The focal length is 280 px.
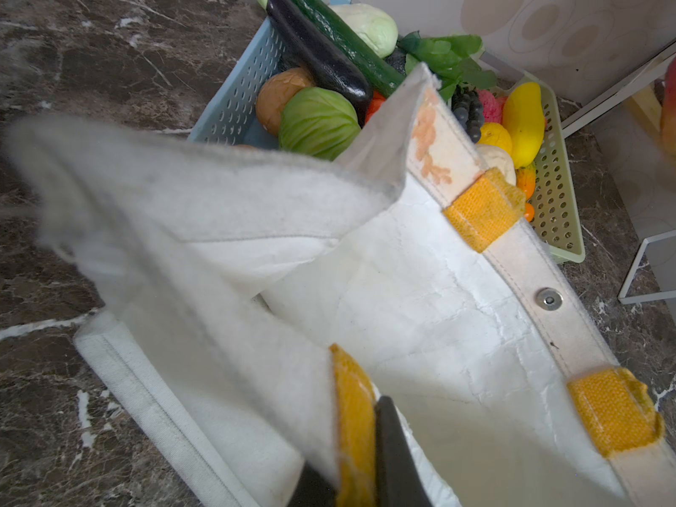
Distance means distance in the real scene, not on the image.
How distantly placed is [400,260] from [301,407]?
12.8 centimetres

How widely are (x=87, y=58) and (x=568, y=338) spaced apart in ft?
1.61

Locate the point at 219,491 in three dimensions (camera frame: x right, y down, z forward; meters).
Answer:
(-0.090, 0.171, 0.223)

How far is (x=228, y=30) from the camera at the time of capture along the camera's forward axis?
0.38 m

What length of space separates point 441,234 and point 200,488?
24.9 centimetres

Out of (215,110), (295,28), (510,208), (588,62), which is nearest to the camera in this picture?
(510,208)

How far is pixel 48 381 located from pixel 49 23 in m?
0.33

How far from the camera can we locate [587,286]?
0.45 metres

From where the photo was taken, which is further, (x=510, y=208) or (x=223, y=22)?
(x=223, y=22)

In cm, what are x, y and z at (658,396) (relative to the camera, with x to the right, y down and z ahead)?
(52.4, 21.8, 42.5)

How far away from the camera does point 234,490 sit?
22.2 cm

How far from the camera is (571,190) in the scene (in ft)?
1.24

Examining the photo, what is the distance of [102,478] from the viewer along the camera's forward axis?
0.22 metres

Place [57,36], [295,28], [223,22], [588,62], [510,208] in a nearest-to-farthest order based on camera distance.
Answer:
1. [510,208]
2. [295,28]
3. [57,36]
4. [223,22]
5. [588,62]

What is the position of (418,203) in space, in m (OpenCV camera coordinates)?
(0.044, -0.026, 0.152)

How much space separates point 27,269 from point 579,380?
0.41 meters

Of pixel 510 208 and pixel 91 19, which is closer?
pixel 510 208

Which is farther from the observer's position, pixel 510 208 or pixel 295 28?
pixel 295 28

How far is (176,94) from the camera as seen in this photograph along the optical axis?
329 millimetres

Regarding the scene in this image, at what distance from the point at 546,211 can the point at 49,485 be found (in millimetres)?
589

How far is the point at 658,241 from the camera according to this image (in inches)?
21.07

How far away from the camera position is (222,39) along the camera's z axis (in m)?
0.37

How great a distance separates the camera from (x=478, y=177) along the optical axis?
141mm
